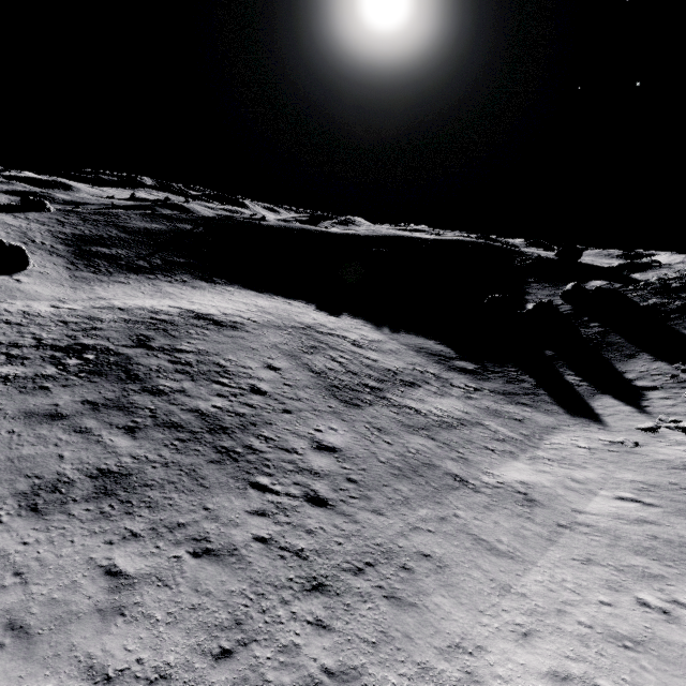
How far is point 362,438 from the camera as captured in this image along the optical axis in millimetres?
16891

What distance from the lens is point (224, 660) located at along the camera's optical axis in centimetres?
784

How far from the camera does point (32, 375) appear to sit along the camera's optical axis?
1714cm

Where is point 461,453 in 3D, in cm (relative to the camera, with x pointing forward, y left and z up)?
(1722, -595, -557)

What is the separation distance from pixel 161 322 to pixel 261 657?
76.8 ft

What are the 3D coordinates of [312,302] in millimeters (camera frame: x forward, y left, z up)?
(39812, 3546, 4666)

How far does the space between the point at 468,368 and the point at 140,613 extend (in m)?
25.1

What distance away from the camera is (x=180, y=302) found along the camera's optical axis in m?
32.0

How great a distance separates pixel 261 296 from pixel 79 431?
26.6 metres

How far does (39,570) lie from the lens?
9.01m

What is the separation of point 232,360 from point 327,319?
13703 millimetres

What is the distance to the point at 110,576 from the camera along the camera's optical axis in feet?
30.1

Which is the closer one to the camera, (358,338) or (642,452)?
(642,452)

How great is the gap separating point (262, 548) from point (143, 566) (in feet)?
10.7

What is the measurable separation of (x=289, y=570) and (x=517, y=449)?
13.8 meters

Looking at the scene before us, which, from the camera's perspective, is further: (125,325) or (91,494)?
(125,325)

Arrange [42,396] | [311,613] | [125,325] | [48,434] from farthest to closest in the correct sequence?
[125,325] → [42,396] → [48,434] → [311,613]

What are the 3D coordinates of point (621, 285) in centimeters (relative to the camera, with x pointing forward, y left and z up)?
(3869, -3137, 647)

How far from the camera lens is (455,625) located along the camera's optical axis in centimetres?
934

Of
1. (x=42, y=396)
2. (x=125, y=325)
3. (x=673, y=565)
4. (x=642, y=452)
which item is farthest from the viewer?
(x=125, y=325)

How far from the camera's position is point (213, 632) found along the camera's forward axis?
8.34 m

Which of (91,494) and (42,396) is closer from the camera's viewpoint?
(91,494)

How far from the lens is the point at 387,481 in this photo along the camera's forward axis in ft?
47.3
